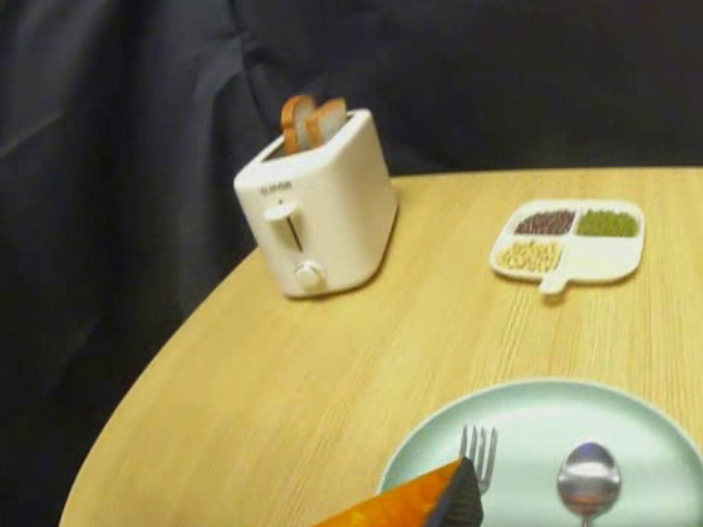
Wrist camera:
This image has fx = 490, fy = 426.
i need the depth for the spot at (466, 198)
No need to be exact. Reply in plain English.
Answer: The z-distance from the camera to the spot at (466, 198) is 67 centimetres.
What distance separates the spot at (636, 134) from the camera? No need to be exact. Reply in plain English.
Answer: From the viewpoint of this photo, the spot at (636, 134) is 65 centimetres away.
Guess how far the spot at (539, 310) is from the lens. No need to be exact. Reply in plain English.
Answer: From the lens, the spot at (539, 310) is about 42 centimetres away.
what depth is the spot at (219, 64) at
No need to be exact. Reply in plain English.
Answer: From the viewpoint of this photo, the spot at (219, 64) is 93 centimetres away.
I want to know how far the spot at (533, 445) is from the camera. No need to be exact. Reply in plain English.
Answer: The z-distance from the camera to the spot at (533, 445) is 29 centimetres.
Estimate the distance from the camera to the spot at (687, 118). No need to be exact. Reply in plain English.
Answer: The estimated depth of the spot at (687, 118) from the camera is 58 centimetres.
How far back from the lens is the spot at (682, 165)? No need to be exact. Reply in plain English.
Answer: The distance between the camera and the spot at (682, 165) comes out to 63 centimetres.
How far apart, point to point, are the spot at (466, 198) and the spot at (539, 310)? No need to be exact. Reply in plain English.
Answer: The distance separating the spot at (466, 198) and the spot at (539, 310) is roughly 29 centimetres.
